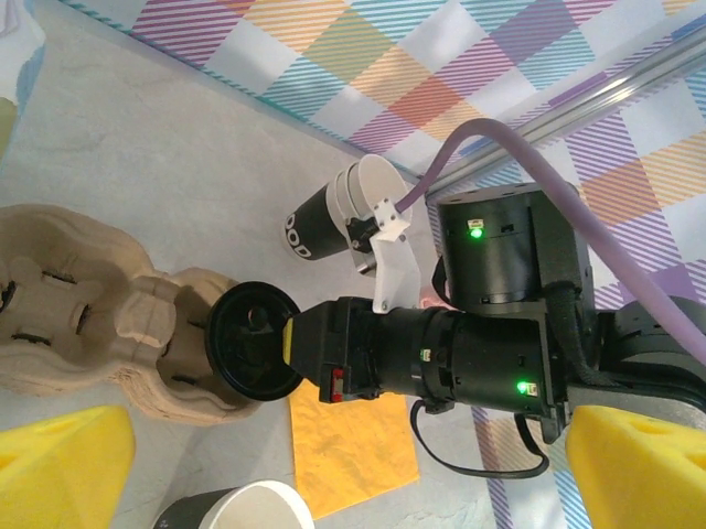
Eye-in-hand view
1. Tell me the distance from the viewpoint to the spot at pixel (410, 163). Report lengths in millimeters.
The depth is 839 millimeters.
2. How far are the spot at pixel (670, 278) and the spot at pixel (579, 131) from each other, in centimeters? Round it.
It's about 28 centimeters.
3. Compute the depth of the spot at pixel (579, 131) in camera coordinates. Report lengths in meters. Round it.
0.74 meters.
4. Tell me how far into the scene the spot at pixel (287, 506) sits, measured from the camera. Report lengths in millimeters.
The depth is 304 millimeters.
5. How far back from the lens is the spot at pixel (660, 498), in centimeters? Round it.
Close to 7 centimeters.
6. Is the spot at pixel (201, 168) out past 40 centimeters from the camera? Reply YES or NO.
YES
